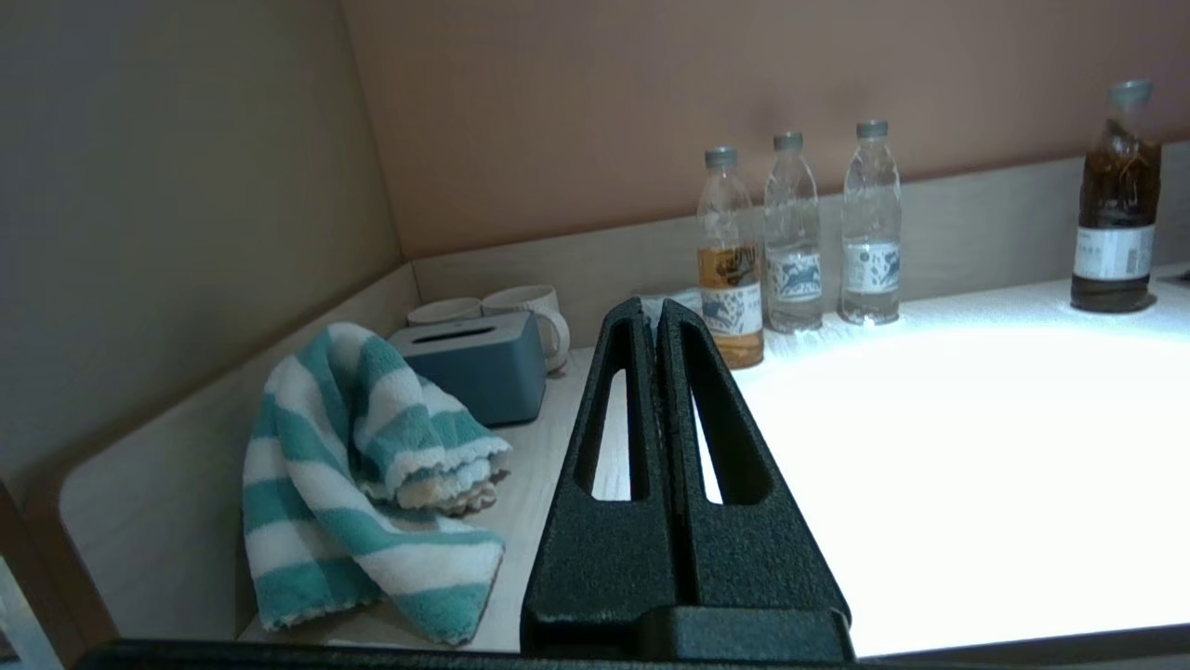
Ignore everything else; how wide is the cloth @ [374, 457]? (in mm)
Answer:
About 179 mm
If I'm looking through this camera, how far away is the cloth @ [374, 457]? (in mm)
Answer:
About 418 mm
